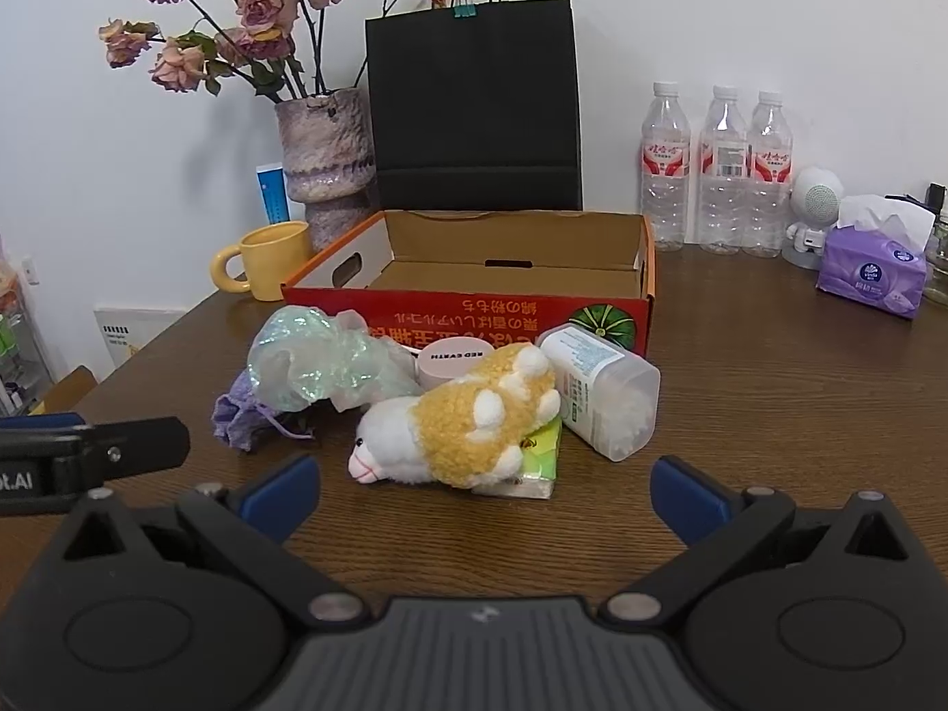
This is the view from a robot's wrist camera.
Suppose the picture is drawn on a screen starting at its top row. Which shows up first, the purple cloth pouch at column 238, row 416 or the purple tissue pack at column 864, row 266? the purple tissue pack
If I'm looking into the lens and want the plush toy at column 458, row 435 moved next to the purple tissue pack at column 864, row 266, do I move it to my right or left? left
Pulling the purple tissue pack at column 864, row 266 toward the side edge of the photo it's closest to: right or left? right
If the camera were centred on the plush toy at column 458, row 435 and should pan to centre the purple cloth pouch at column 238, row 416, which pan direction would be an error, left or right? right
